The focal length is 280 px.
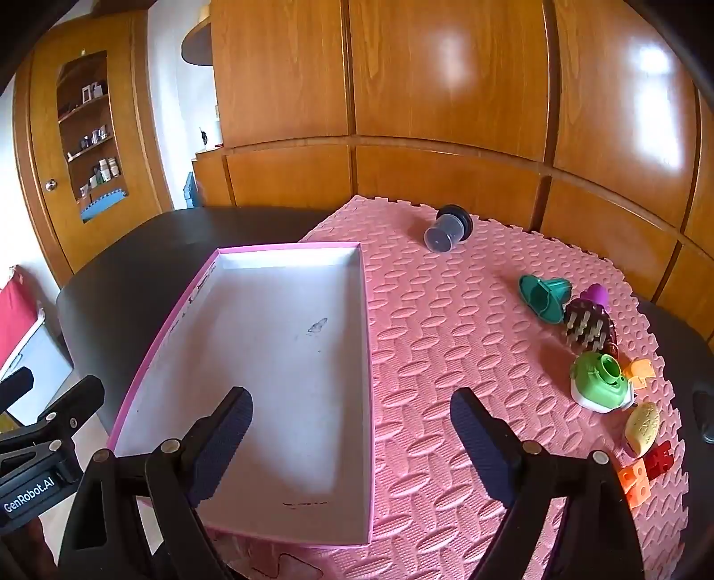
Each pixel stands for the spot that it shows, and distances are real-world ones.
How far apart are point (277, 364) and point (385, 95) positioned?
1.617ft

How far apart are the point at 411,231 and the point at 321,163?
0.936 feet

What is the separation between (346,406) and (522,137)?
0.502m

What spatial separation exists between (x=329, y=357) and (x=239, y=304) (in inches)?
4.88

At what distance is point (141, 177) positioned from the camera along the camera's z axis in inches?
51.25

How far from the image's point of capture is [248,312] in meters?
0.272

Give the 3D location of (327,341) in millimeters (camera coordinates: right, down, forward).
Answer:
(-21, 27, 244)

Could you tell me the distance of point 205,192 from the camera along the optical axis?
29.45 inches

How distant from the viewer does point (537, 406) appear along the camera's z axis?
185 millimetres

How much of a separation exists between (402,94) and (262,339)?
47.5cm

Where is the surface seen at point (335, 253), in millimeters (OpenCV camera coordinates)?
(-19, -70, 326)

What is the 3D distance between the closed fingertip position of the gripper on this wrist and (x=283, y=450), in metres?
0.085

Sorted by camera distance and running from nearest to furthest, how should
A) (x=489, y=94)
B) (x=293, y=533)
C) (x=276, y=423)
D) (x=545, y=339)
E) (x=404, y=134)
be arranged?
1. (x=293, y=533)
2. (x=276, y=423)
3. (x=545, y=339)
4. (x=489, y=94)
5. (x=404, y=134)

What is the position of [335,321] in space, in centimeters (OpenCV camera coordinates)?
(-1.5, 1.0, 26.1)

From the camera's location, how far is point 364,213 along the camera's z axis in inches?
18.45

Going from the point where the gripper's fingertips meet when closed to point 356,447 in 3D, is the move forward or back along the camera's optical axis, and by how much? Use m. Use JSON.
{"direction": "forward", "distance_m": 0.041}

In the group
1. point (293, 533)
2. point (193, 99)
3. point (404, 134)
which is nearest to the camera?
point (293, 533)

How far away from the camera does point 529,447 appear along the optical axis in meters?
0.065

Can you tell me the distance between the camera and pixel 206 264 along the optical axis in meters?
0.297

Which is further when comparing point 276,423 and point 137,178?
point 137,178

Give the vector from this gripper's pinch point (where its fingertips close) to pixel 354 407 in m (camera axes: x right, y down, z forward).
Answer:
(0.002, 0.034, 0.065)

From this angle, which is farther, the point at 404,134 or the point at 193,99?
the point at 193,99

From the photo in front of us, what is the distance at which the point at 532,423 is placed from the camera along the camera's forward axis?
17.4cm

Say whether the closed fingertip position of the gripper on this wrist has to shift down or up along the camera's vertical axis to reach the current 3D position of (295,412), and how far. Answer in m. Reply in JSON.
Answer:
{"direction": "down", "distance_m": 0.038}

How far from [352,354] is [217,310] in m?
0.158

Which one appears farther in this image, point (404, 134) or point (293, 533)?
point (404, 134)

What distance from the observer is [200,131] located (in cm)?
68.0
